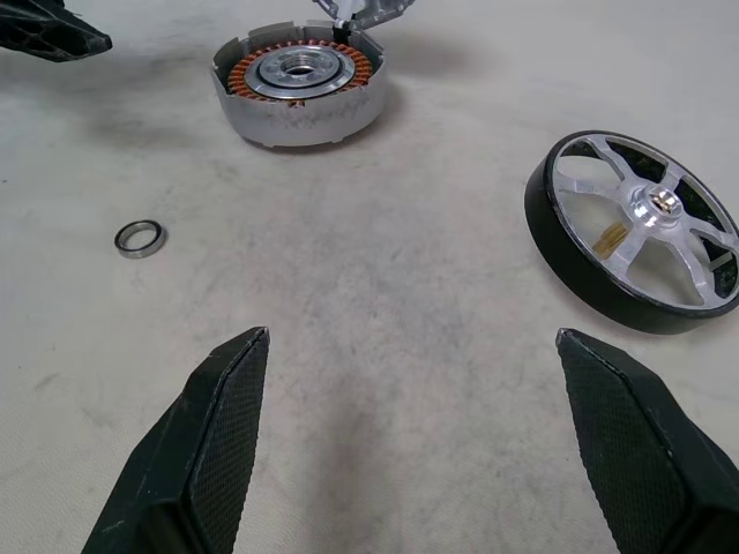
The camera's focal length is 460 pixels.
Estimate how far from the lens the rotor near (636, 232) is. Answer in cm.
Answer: Close to 14.0 cm.
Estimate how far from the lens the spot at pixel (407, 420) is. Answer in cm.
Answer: Close to 12.6 cm.
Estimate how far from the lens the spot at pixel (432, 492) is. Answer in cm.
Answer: Close to 11.3 cm.
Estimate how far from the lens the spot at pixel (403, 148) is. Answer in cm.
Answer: Close to 20.8 cm.
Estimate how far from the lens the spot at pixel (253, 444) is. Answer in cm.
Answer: Close to 9.3 cm.
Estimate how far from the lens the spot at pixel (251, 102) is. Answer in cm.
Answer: Close to 19.5 cm.
